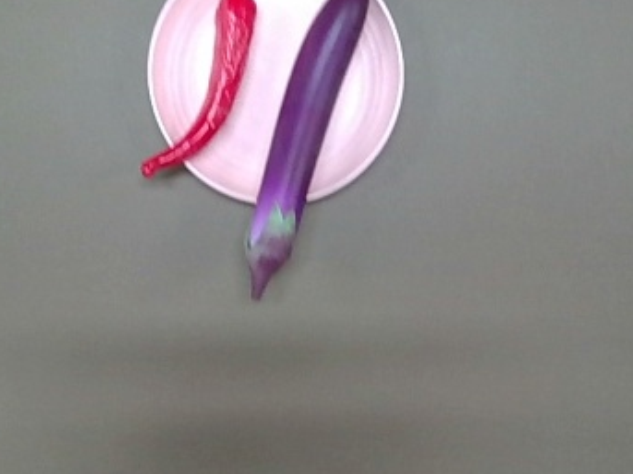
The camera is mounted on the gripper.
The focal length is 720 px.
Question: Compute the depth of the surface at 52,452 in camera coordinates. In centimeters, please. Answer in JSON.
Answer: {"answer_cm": 60}

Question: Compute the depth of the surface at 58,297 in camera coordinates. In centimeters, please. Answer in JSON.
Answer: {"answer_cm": 59}

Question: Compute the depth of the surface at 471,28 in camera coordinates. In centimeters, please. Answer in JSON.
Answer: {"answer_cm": 59}

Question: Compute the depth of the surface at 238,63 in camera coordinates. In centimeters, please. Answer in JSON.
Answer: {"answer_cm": 56}

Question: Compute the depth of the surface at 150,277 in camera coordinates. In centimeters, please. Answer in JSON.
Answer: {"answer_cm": 59}

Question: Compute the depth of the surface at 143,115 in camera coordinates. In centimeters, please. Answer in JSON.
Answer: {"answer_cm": 58}

